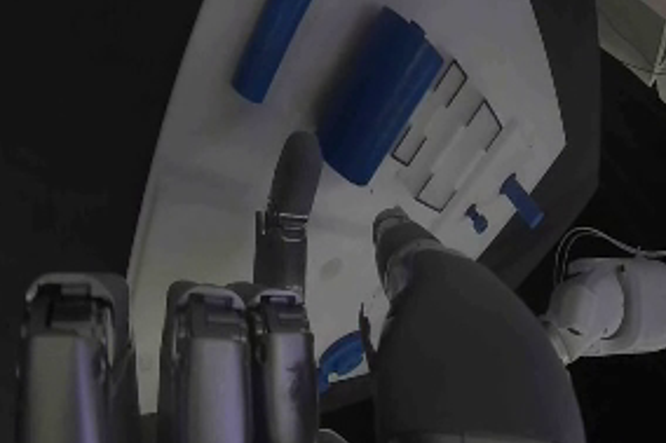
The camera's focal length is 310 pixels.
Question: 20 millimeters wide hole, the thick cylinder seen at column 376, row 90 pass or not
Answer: No.

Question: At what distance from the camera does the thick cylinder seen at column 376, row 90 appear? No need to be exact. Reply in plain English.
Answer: The thick cylinder seen at column 376, row 90 appears at a camera distance of 12 centimeters.

